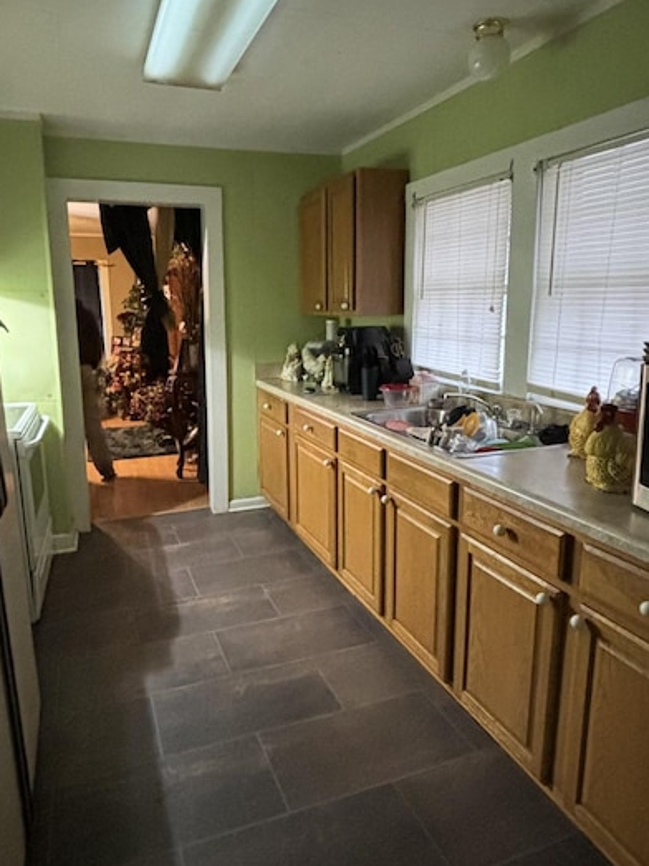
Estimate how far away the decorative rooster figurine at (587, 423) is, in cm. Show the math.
Opposite edges: (597, 388), (572, 456)
Real size: about 22.9 cm
Apparent size = sqrt((597 - 572)^2 + (456 - 388)^2) = 72 px
Focal length: about 560 px
Distance from the camera = focal length * real size / apparent size = 560 * 22.9 / 72 = 178.1 cm
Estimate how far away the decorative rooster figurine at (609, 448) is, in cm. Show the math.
Opposite edges: (612, 404), (607, 493)
Real size: about 24.6 cm
Apparent size = sqrt((612 - 607)^2 + (493 - 404)^2) = 89 px
Distance from the camera = focal length * real size / apparent size = 560 * 24.6 / 89 = 154.8 cm
